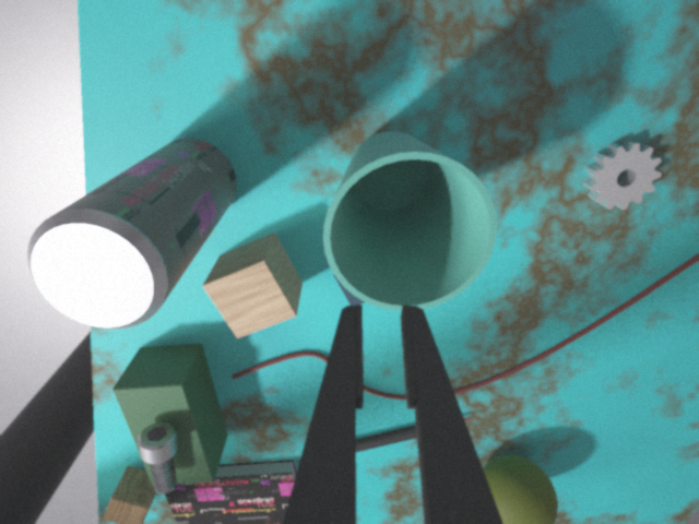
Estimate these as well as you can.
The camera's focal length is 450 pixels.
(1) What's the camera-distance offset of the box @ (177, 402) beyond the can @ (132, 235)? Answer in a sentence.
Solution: With the can @ (132, 235) set to zero depth, the box @ (177, 402) sits at 15 centimetres.
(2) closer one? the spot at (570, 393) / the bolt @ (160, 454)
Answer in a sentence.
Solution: Checking the spot at (570, 393) against the bolt @ (160, 454), the one with less depth is the bolt @ (160, 454).
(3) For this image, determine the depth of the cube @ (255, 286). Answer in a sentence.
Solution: In this image, the depth of the cube @ (255, 286) is roughly 28 centimetres.
